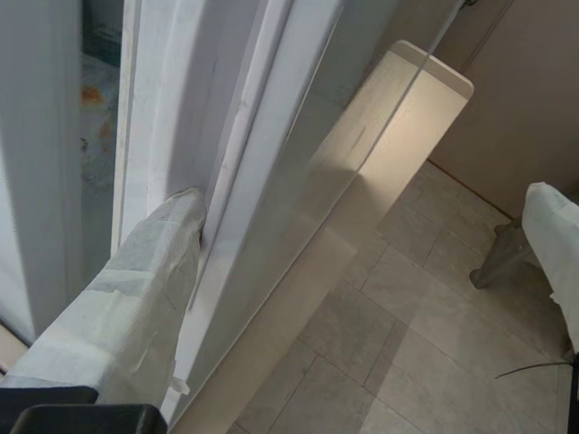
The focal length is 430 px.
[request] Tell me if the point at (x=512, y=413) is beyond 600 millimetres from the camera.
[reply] yep
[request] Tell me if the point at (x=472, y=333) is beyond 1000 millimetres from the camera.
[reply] yep
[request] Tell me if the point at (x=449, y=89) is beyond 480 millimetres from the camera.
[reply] yep
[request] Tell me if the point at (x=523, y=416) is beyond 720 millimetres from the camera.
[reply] yep
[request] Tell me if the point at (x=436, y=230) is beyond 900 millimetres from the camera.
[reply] yep
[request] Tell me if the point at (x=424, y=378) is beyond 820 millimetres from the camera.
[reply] yep
